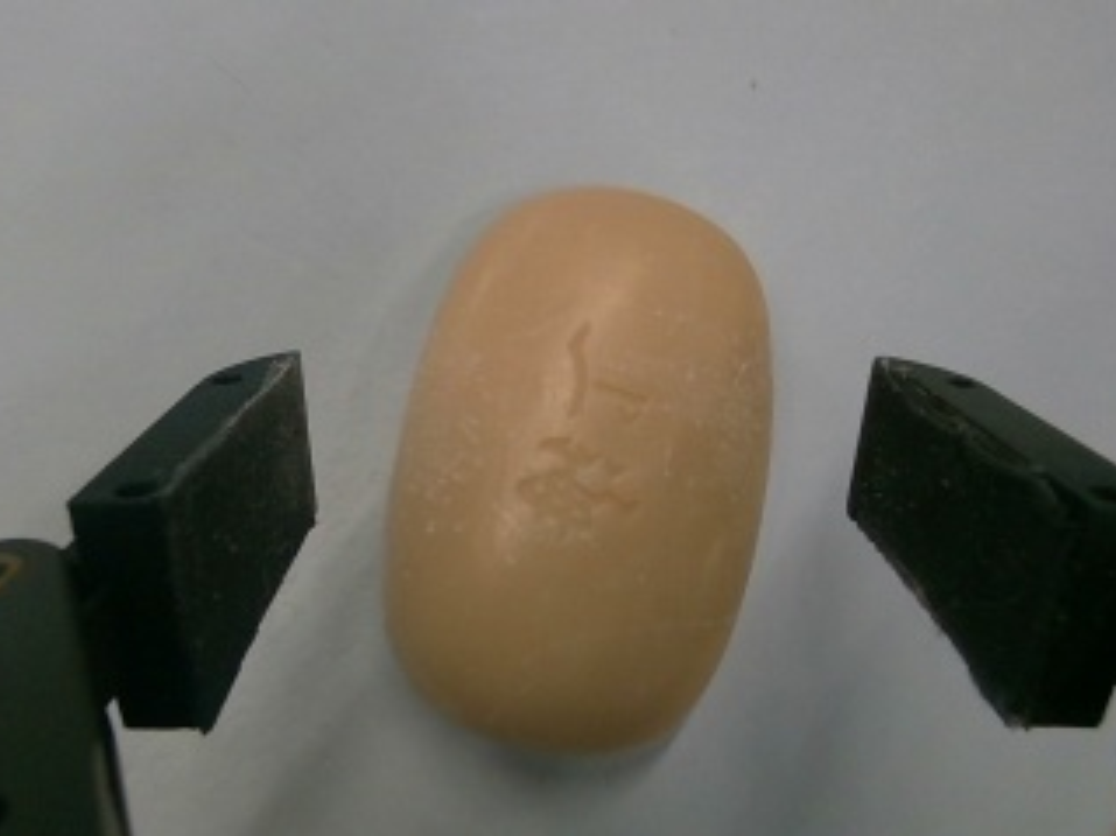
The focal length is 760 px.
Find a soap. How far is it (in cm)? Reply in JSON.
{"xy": [578, 480], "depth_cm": 11.0}
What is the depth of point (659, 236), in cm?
12.2
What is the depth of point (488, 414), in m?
0.114
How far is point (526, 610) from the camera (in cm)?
10.8
